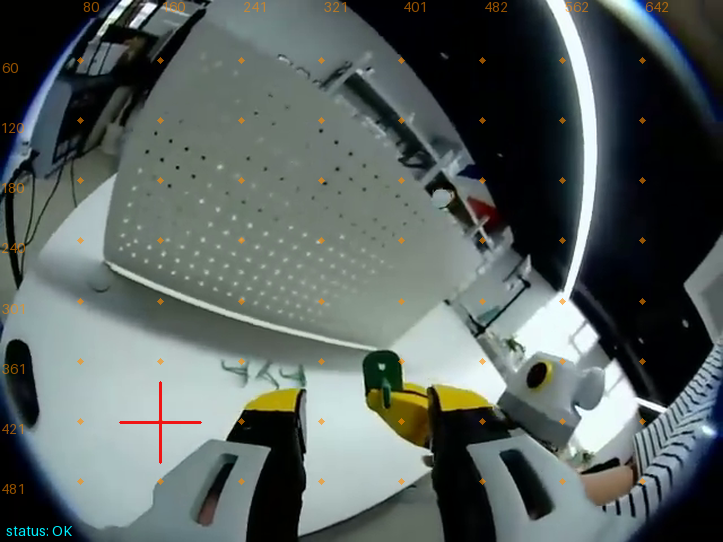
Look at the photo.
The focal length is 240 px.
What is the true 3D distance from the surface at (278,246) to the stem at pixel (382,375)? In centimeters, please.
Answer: About 26.1 centimeters.
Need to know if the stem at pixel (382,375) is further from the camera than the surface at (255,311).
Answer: No.
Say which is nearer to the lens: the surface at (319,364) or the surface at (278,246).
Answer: The surface at (278,246).
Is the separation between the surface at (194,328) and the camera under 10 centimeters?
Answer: No.
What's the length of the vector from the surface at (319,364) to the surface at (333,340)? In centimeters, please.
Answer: About 9.9 centimeters.
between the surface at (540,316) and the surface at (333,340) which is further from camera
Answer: The surface at (540,316).
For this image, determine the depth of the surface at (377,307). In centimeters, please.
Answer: About 52.3 centimeters.
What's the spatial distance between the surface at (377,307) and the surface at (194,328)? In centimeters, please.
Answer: About 37.0 centimeters.
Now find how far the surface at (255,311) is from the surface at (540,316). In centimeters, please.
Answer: About 532.3 centimeters.
